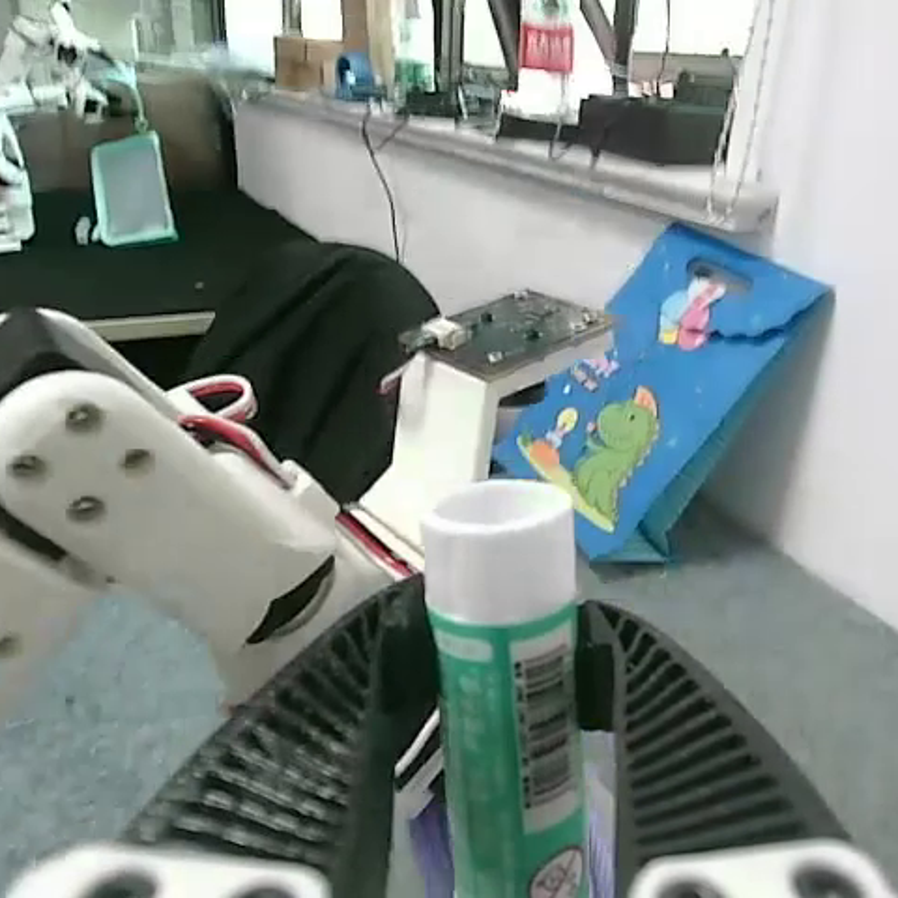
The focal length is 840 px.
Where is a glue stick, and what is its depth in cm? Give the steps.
Location: (504, 695)
Endpoints: (442, 692), (574, 686)
Apparent span = √((574 - 442)² + (692 - 686)²) = 132 px
Real span ≈ 1.8 cm
Depth = focal length × real span / apparent span = 840 × 1.8 / 132 = 11.5 cm
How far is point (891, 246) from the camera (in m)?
0.571
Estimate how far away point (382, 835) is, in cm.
8.8
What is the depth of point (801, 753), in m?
0.492
